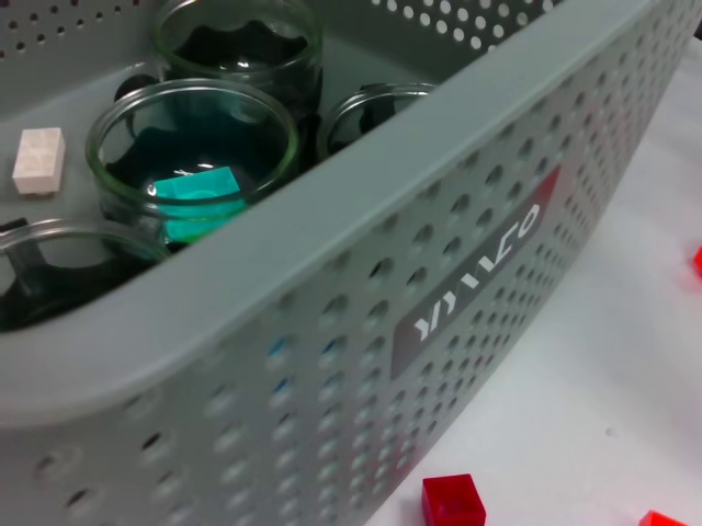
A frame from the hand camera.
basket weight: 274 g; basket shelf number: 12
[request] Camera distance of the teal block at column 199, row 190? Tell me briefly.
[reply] 10.6in.
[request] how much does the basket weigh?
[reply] the basket weighs 274 g.
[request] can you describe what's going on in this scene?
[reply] a grey perforated basket sits on a white surface with several clear round jars and a couple of small blocks inside it. a few red objects are lying on the surface outside the basket, and there's a label with white lettering on the basket's side.
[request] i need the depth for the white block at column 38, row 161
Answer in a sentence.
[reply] The depth is 11.2in.
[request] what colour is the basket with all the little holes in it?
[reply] the basket is grey.
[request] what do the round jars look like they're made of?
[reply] clear glass
